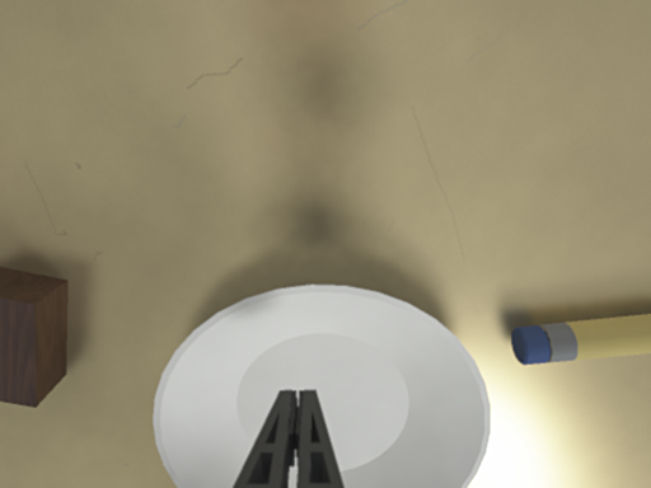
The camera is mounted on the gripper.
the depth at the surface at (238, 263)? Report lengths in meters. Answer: approximately 0.18 m
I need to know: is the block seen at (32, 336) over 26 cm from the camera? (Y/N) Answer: N
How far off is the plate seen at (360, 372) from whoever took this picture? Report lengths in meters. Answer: approximately 0.19 m
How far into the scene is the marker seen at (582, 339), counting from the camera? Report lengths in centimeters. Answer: approximately 18 cm
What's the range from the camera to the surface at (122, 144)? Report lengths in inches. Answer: approximately 6 in
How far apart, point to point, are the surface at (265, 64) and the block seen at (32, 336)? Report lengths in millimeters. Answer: approximately 140 mm
